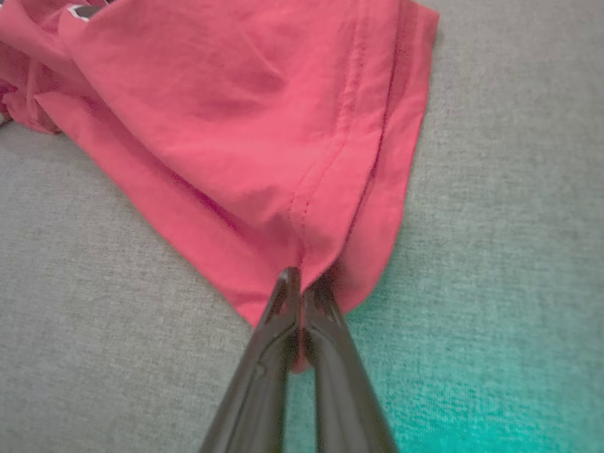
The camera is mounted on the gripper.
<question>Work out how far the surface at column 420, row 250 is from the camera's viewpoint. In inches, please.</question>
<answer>Approx. 3.8 in</answer>
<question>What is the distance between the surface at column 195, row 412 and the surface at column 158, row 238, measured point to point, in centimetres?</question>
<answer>Approx. 6.5 cm</answer>
